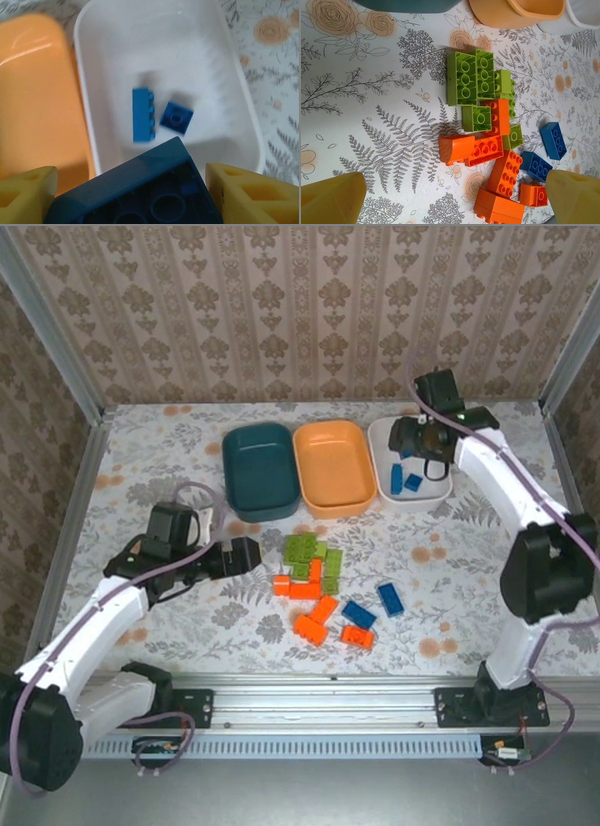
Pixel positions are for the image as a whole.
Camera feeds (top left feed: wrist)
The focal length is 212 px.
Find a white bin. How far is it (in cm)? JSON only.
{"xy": [169, 29], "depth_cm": 28.9}
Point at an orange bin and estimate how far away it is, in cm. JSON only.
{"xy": [17, 105], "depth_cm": 31.2}
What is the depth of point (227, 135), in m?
0.255
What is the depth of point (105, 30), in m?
0.291
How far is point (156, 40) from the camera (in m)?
0.290
